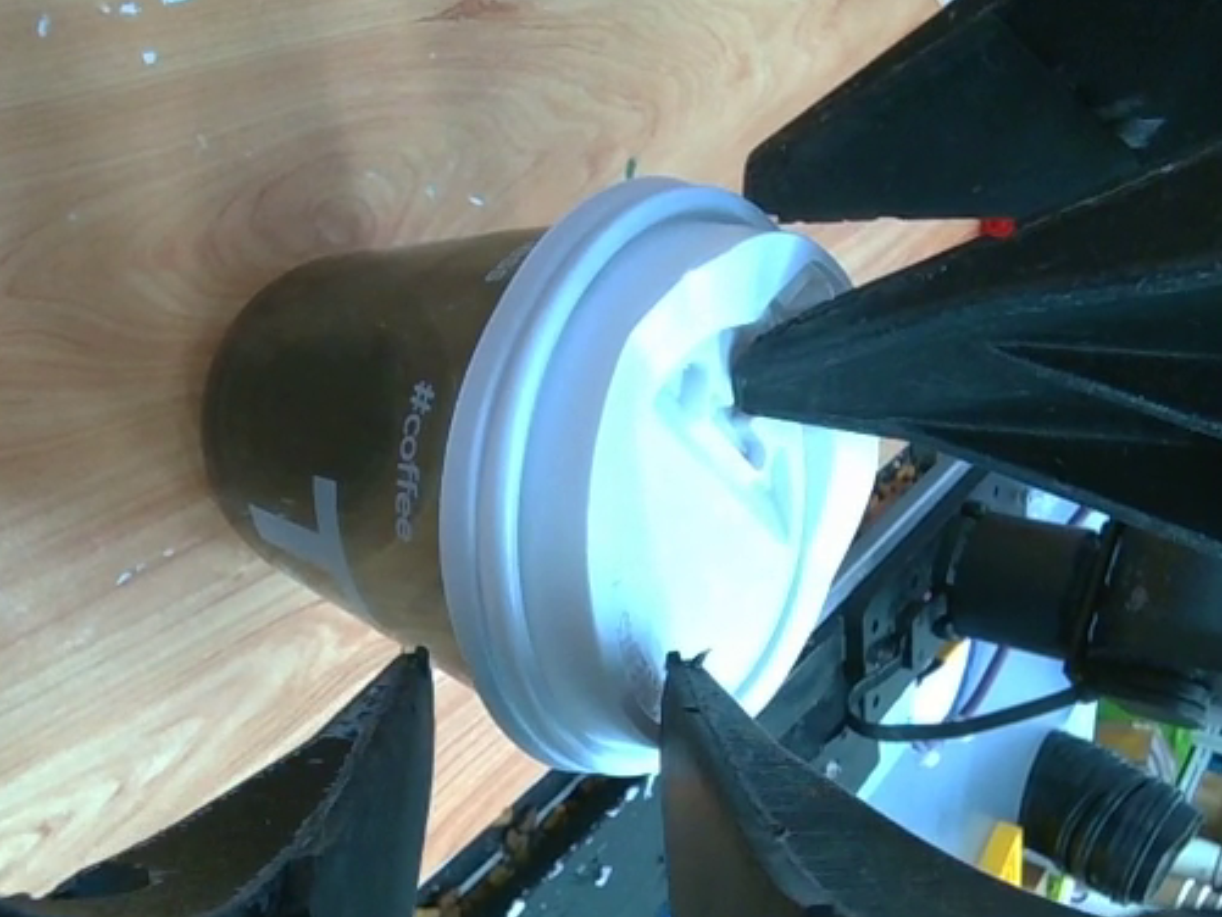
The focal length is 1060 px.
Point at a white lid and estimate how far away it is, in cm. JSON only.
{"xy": [652, 513], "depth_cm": 14.1}
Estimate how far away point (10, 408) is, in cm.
17.5
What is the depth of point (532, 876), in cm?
32.2
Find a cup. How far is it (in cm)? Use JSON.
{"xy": [493, 464], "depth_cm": 13.1}
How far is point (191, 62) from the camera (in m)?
0.19
